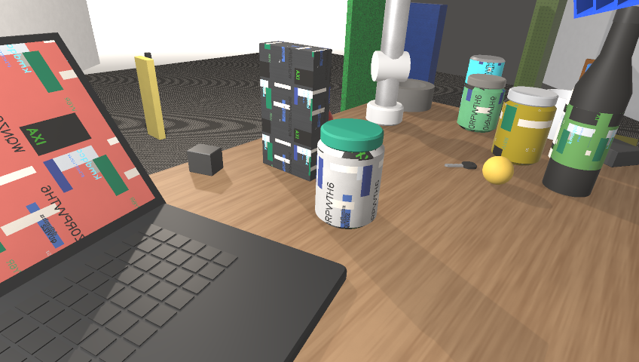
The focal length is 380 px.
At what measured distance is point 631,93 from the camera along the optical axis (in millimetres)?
451

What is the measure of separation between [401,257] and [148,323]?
0.765 feet

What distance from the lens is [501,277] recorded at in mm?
360

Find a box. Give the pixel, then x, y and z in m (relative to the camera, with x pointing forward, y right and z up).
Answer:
[294,104], at (0.488, -0.032, 0.098)

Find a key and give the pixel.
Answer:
(463, 164)

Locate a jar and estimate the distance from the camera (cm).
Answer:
(481, 102), 69.7 cm

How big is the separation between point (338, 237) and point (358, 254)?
3.4 cm

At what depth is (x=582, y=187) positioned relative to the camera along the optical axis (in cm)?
50.2

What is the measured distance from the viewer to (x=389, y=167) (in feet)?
1.878

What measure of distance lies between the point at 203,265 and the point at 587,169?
0.482 meters

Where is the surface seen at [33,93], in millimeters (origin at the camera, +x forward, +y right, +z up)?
(365, -274, 84)

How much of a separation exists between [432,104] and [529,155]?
1.131 feet

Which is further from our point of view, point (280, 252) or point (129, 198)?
point (129, 198)

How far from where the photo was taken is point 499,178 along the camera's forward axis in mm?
513

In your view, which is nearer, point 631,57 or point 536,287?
point 536,287

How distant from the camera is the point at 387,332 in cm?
29.9

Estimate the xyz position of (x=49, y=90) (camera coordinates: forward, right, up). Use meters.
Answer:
(0.376, -0.267, 0.090)

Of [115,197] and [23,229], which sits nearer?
[23,229]

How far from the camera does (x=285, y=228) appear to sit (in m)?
0.418

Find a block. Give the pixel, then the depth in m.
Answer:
(205,159), 0.514 m

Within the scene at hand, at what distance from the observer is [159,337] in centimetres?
27.2
